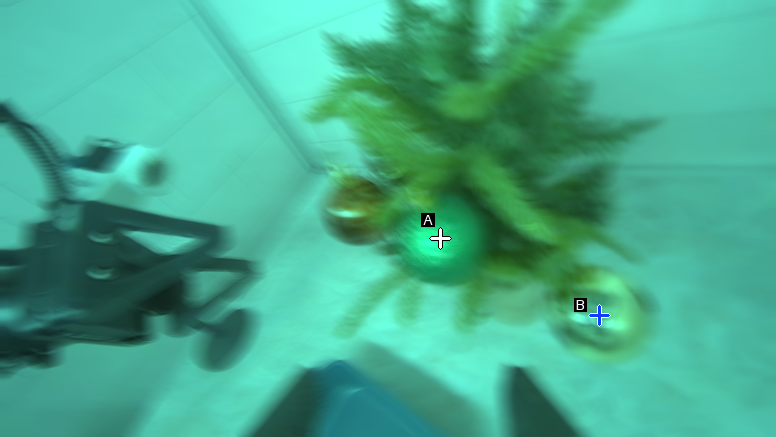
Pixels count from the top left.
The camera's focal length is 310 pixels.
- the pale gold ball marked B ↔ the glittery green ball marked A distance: 0.11 m
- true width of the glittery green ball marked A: 0.06 m
